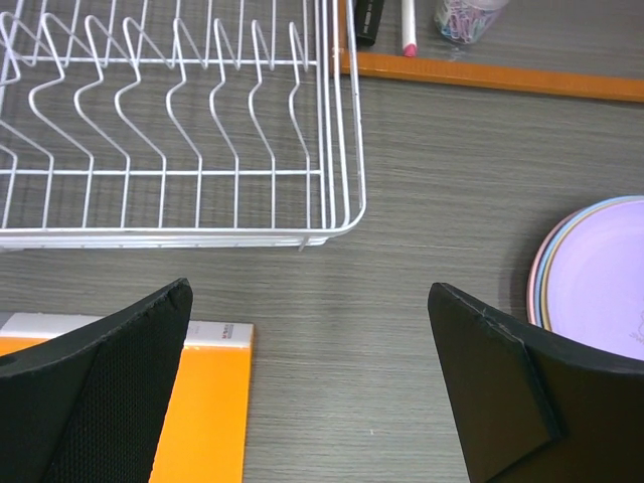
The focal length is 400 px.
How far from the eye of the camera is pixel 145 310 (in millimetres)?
111

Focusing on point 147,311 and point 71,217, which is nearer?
point 147,311

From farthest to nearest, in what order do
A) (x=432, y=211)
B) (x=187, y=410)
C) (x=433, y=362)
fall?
(x=432, y=211), (x=433, y=362), (x=187, y=410)

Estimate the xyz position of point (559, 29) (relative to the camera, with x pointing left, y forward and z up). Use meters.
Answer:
(-0.253, 0.417, 0.229)

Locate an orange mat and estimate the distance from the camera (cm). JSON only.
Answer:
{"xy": [201, 403], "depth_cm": 29.2}

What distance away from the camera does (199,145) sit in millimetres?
355

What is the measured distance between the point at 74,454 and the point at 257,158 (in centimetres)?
30.4

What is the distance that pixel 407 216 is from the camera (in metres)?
0.356

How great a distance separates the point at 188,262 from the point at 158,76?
18.2cm

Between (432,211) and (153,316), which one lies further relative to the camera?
(432,211)

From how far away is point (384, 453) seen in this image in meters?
0.305

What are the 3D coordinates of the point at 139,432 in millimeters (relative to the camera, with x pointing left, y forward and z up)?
(49, 105, -51)

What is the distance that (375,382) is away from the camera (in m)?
0.318

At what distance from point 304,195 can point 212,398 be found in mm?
181

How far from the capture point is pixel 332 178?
353 millimetres

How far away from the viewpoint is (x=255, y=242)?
33.1 cm

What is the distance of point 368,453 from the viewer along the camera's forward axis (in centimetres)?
30.4

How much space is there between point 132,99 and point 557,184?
0.410 meters

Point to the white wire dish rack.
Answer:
[181, 131]
